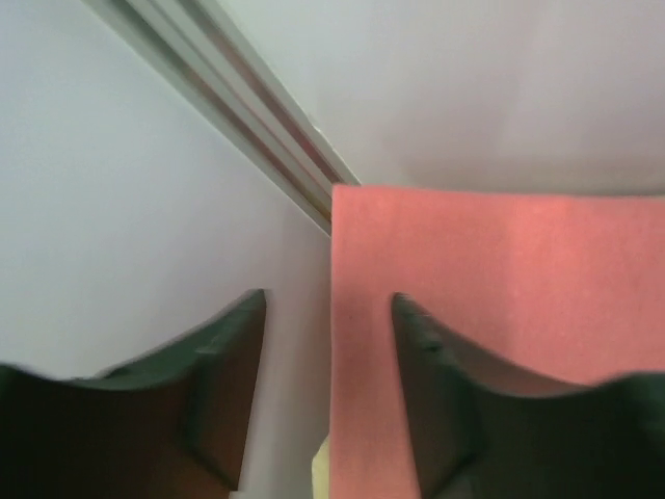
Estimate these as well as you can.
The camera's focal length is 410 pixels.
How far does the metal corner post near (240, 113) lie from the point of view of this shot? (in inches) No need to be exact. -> About 8 in
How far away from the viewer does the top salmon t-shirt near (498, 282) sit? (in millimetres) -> About 169 mm
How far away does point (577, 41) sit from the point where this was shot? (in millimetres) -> About 160 mm
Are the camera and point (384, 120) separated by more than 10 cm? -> Yes
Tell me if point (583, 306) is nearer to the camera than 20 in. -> Yes
